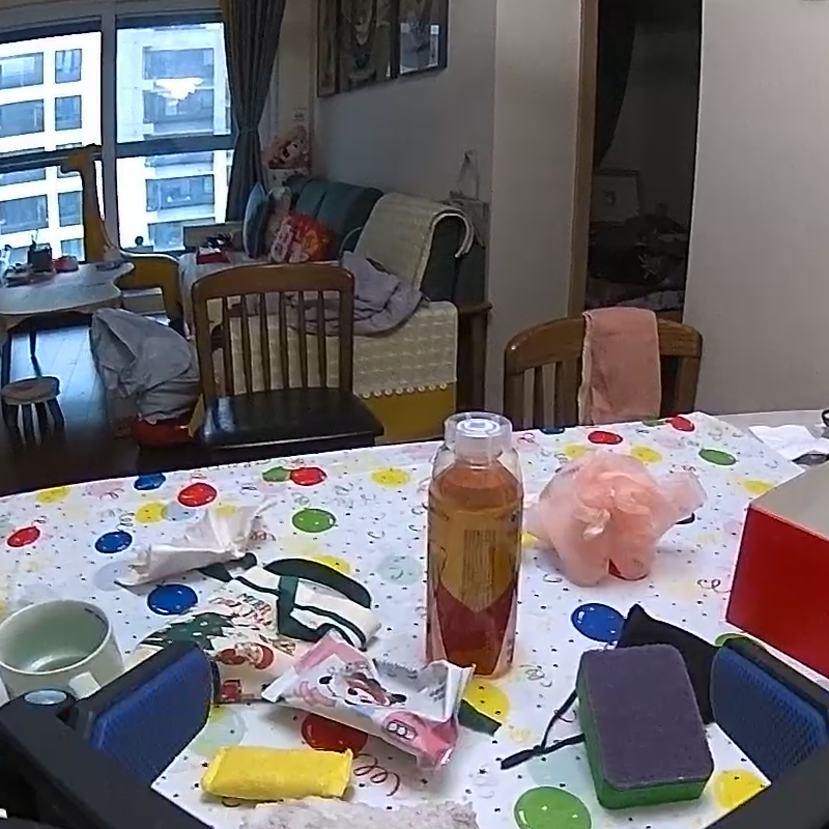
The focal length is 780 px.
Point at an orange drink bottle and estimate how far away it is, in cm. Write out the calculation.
Pixel: (474, 544)
Endpoints: (426, 543), (523, 545)
Span in the image = √((523 − 426)² + (545 − 543)²) = 97 px
Physical span ≈ 6.3 cm
Depth = focal length × physical span ÷ span in the image = 780 × 6.3 ÷ 97 = 50.7 cm
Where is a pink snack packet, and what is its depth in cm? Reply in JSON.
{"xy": [368, 699], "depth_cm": 46.4}
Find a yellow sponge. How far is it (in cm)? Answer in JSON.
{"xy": [277, 772], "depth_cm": 41.3}
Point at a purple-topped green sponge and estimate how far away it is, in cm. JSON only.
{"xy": [642, 725], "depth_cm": 43.9}
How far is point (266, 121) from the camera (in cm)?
453.8
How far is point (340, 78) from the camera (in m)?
3.735
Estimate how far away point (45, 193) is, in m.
4.264
